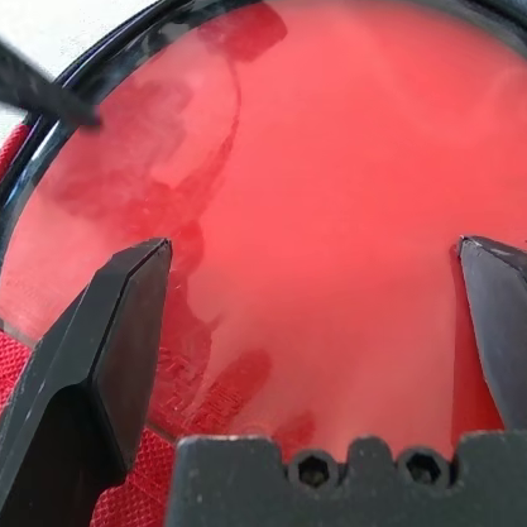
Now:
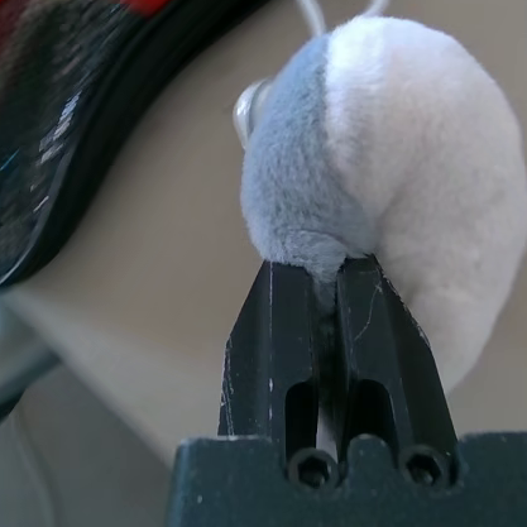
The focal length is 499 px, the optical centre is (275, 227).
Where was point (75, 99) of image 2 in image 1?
out of view
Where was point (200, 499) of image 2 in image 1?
on the gripper
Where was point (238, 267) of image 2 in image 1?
out of view
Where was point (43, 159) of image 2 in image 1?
out of view
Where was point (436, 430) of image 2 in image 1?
on the gripper
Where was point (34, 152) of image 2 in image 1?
out of view
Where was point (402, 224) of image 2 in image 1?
out of view
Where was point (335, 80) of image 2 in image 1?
out of view
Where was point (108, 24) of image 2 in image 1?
out of view
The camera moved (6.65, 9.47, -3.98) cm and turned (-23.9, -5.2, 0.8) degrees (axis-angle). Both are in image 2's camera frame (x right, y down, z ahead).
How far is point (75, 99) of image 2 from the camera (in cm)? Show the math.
In image 1: out of view, so can't triangulate
Depth ≈ 16.8 cm
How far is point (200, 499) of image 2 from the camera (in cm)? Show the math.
In image 1: it moves with the camera, so can't triangulate
Depth ≈ 5.5 cm
